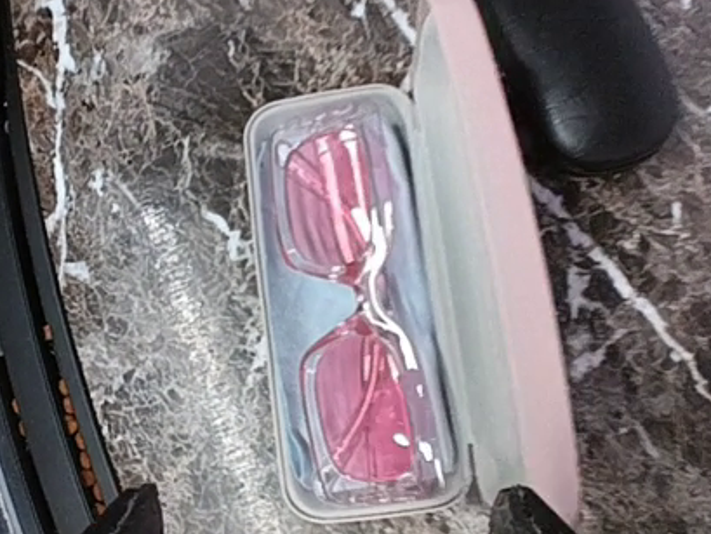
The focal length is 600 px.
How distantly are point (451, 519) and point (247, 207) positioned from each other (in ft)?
0.487

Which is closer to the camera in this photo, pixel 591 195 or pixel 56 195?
pixel 591 195

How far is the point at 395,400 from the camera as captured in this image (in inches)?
7.87

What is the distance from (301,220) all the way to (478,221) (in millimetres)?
83

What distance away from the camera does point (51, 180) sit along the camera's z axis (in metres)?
0.254

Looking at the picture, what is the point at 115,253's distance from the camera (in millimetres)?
244

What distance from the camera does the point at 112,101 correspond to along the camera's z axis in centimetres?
25.8

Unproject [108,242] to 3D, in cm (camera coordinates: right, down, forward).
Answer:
(-10.8, -1.0, 24.6)

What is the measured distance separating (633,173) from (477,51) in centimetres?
11.0

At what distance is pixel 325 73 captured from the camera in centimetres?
24.9

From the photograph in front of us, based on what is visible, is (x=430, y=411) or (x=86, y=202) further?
(x=86, y=202)

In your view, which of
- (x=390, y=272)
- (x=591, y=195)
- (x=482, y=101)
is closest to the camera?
(x=482, y=101)

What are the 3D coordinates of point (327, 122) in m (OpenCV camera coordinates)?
(-0.011, -0.056, 0.228)

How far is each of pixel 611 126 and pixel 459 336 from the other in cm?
9.3

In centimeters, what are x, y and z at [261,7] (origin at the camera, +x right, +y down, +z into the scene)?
(-4.3, -12.1, 25.8)

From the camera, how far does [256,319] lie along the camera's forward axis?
0.235 metres

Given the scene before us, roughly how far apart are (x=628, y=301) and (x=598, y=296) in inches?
0.50

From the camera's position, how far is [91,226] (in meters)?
0.248

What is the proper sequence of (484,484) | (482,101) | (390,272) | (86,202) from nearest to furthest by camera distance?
(482,101) → (484,484) → (390,272) → (86,202)

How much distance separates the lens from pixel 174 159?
249 millimetres

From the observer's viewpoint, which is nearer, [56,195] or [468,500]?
[468,500]

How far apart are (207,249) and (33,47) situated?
0.157 meters

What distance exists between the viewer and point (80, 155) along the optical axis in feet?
0.835
